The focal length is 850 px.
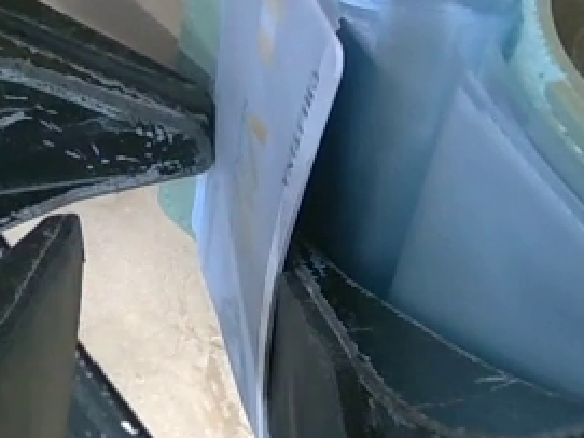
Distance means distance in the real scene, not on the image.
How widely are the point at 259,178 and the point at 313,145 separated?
0.023 meters

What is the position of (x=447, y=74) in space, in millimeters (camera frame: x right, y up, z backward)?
(19, 18, -108)

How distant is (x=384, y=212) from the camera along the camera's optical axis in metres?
0.123

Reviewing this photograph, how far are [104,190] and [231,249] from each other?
0.029m

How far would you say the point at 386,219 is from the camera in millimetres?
123

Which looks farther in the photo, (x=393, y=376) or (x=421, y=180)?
(x=421, y=180)

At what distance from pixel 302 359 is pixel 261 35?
0.054 m

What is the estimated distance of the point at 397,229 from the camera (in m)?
0.122

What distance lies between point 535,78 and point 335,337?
0.128 ft

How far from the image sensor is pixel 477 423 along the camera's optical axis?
0.237 feet

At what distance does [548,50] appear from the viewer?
0.104 meters

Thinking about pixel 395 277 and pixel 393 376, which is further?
pixel 395 277

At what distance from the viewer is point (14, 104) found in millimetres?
149

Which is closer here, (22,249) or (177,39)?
(22,249)

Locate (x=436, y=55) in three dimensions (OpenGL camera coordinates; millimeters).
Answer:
(18, 21, -108)

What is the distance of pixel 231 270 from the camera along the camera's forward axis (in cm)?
16.0

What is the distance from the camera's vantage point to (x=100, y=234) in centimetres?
24.2

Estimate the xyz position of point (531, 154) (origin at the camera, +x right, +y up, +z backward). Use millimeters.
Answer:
(27, 8, -100)

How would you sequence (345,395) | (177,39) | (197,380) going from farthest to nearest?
(197,380)
(177,39)
(345,395)

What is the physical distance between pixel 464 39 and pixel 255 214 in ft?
0.162

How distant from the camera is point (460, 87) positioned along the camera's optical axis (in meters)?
0.107

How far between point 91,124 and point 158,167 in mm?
16

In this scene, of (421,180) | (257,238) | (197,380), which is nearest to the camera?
(421,180)
